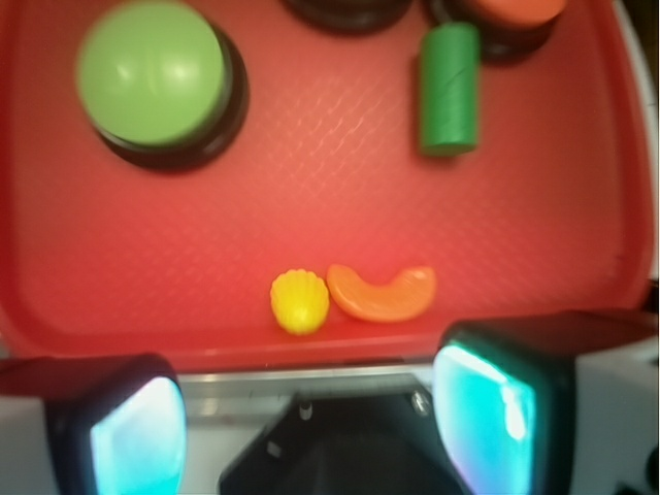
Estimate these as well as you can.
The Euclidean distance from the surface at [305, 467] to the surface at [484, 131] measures 20.9 cm.
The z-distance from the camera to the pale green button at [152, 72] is 14.8 cm.
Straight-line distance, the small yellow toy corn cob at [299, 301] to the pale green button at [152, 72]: 12.5 cm.
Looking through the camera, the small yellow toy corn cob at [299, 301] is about 16.2 cm away.
